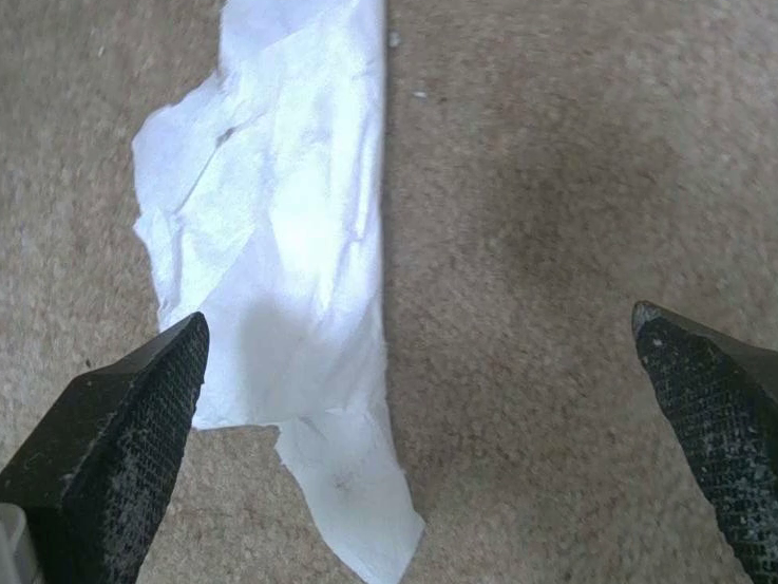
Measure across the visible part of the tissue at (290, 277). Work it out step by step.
Physical size ≈ 7.3 cm
Endpoints: (154, 287), (382, 271)
Size in pixels = √((382 − 154)² + (287 − 271)²) = 229 px
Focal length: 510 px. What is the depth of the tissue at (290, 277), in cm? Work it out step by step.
Depth = focal length × physical size ÷ size in pixels = 510 × 7.3 ÷ 229 = 16.3 cm
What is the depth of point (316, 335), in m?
0.153
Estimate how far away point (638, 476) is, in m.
0.159
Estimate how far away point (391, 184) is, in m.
0.161
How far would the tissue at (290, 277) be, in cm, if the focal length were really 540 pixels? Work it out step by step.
Depth = focal length × physical size ÷ size in pixels = 540 × 7.3 ÷ 229 = 17.2 cm
